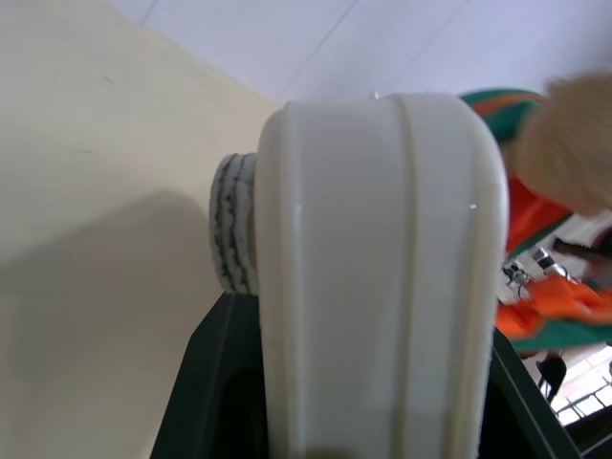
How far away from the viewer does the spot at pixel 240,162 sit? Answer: About 6 centimetres
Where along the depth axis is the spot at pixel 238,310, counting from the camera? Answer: About 7 centimetres
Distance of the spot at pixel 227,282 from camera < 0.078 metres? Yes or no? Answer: Yes
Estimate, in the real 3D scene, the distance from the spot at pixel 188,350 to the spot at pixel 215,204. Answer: About 3 centimetres
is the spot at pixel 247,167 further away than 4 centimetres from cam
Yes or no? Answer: Yes
